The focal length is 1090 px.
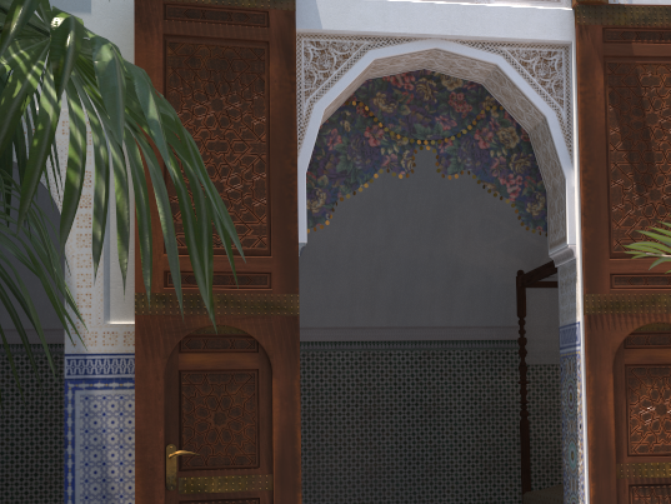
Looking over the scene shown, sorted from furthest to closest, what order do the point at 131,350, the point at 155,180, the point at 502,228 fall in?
1. the point at 502,228
2. the point at 131,350
3. the point at 155,180

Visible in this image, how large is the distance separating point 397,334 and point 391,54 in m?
2.92

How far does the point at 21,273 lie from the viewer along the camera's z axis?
671cm

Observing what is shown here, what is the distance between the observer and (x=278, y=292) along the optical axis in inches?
156

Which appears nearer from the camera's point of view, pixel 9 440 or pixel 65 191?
pixel 65 191

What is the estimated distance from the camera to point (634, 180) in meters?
4.16

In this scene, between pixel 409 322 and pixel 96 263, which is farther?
pixel 409 322

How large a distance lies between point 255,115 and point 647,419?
1846 millimetres

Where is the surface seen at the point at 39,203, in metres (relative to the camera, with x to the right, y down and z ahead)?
(-1.76, -0.28, 6.78)

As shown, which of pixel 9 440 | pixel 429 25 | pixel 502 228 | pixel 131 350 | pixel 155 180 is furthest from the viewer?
pixel 502 228

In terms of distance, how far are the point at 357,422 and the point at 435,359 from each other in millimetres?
629

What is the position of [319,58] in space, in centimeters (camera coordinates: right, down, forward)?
(-6, -72, 421)

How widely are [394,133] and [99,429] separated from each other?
163 cm

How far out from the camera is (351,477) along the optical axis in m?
6.71

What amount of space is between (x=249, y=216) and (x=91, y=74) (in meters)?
1.11

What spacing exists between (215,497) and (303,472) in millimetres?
2899

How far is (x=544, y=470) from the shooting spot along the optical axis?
6827 mm

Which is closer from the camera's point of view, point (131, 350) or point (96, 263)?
point (96, 263)

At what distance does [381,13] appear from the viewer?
423 cm

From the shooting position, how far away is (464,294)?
695 cm

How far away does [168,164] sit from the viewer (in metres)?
2.55

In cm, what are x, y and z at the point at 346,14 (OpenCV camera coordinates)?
(5, -89, 422)

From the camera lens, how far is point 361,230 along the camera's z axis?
694 centimetres
